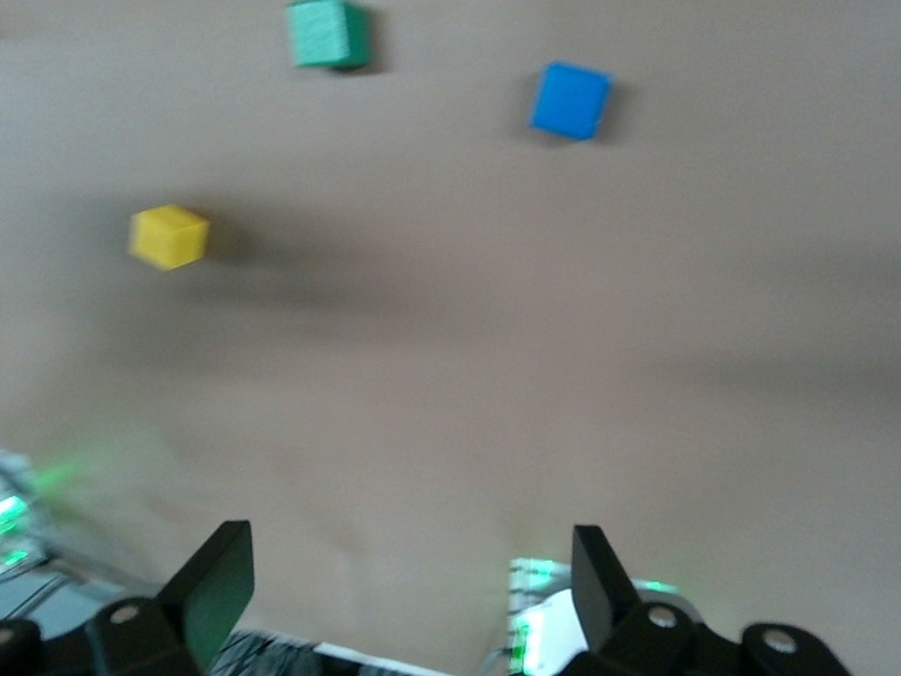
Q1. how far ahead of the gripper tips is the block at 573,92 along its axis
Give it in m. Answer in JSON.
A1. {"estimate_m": 0.292}

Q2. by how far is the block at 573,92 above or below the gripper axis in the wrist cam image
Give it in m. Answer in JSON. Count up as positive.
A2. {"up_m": 0.224}

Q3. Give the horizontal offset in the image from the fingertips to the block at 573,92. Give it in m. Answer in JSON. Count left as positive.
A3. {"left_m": -0.108}

